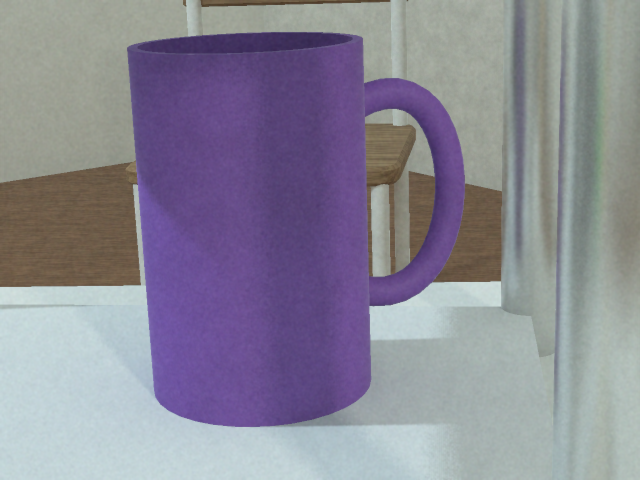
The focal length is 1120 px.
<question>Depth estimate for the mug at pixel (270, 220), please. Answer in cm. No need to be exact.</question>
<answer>approximately 32 cm</answer>
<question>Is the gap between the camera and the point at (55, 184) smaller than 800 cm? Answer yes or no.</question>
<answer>yes</answer>
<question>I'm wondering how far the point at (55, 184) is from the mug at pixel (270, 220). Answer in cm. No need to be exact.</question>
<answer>approximately 370 cm</answer>
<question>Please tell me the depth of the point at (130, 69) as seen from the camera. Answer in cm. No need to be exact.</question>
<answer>approximately 33 cm</answer>
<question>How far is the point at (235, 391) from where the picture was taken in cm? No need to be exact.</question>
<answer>approximately 33 cm</answer>
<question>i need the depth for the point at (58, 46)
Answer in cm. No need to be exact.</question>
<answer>approximately 399 cm</answer>
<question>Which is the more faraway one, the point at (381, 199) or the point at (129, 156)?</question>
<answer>the point at (129, 156)</answer>
